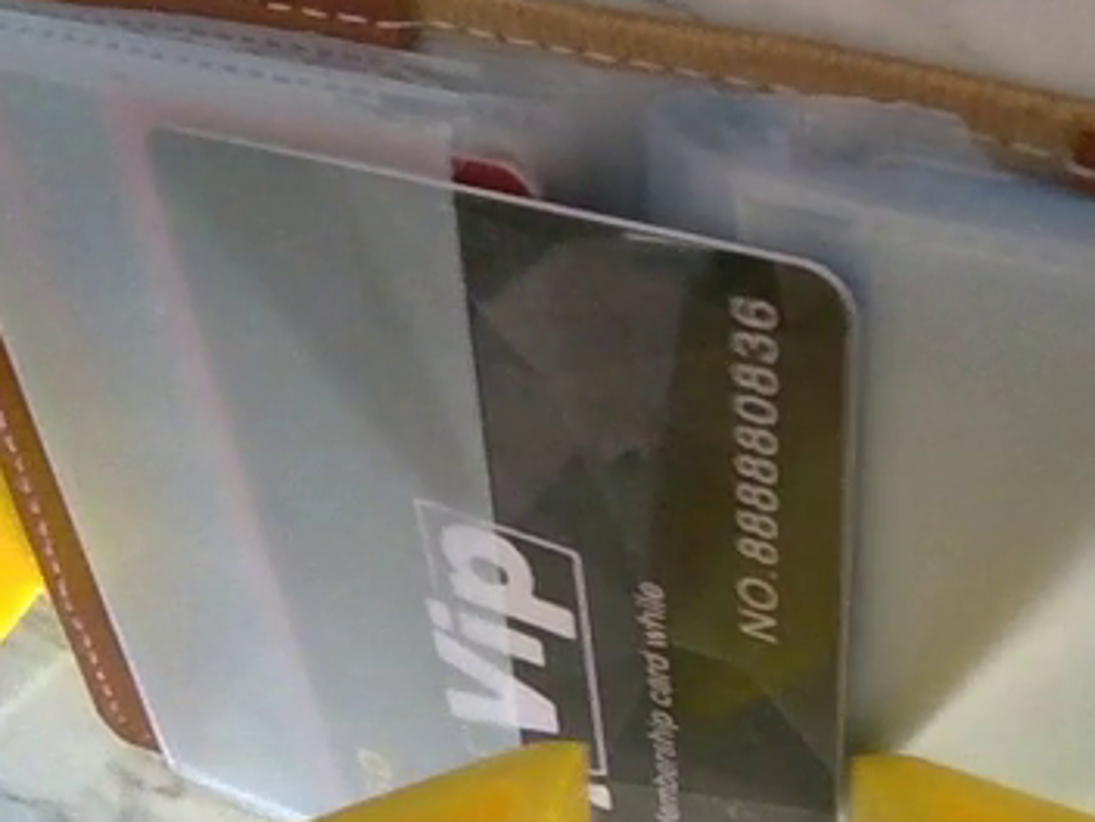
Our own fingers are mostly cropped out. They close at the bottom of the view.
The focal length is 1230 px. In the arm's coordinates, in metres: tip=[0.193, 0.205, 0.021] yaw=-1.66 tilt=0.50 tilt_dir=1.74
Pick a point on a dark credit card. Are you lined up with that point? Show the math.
Dark credit card: pixel (670, 515)
Where the gripper would land: (742, 778)
Error right in the picture ≈ -0.006 m
Error up in the picture ≈ 0.025 m
Picture right, in the arm's axes = (cos(yaw), sin(yaw)) = (cos(-1.66), sin(-1.66)) = (-0.089, -0.996)
Picture up, in the arm's axes = (-sin(yaw), cos(yaw)) = (0.996, -0.089)
Move = error right · picture right + error up · picture up = -0.006 · (-0.089, -0.996) + 0.025 · (0.996, -0.089) = (0.025, 0.004) m
Target = tip + move = (0.193, 0.205) + (0.025, 0.004) = (0.218, 0.209) m
Distance to move = √(0.025² + 0.004²) = 0.025 m
Lined up (within 0.02 m)? 0.025 ≥ 0.02, so no
